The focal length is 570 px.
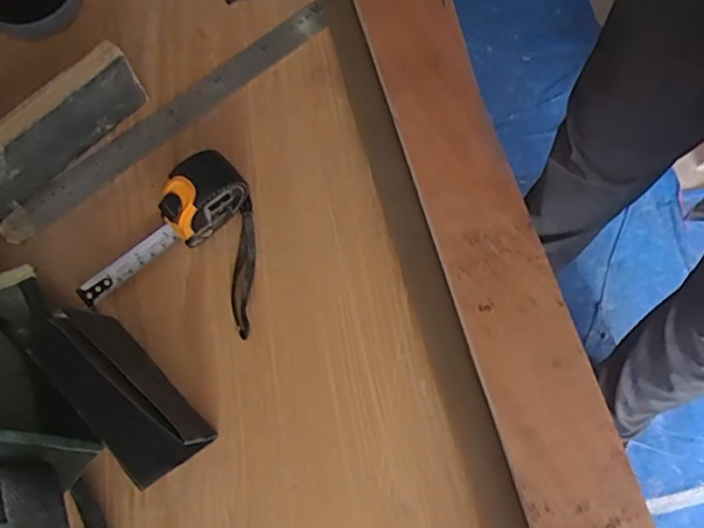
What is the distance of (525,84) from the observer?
125.8 centimetres

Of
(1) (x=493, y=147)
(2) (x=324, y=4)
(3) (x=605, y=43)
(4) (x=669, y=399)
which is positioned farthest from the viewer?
(4) (x=669, y=399)

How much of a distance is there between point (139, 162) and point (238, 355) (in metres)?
0.177

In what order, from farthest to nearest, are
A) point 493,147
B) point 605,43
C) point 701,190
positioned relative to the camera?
point 701,190 > point 605,43 > point 493,147

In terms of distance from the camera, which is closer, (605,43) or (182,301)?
(182,301)

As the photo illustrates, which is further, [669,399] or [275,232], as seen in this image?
[669,399]

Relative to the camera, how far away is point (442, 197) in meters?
0.415

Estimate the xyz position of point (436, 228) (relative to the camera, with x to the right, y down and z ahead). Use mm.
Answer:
(60, -25, 407)

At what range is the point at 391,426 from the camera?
385 millimetres

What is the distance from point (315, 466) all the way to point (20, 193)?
0.300m

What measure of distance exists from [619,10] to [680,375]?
0.434 meters

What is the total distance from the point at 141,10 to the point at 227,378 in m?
0.332

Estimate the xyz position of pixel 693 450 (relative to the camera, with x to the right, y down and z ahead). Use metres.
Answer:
(0.573, 0.315, 0.998)

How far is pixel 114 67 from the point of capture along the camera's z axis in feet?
1.346

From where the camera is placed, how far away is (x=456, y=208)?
16.32 inches

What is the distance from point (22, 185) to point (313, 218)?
0.732ft

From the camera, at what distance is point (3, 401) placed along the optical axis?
343mm

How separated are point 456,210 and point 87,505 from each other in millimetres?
320

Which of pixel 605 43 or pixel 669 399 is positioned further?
pixel 669 399

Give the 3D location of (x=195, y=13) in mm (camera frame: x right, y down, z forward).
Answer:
(-137, -219, 491)

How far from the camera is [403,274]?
42.0 centimetres

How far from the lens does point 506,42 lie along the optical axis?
1.287 meters

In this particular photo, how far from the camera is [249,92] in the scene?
46.3 centimetres
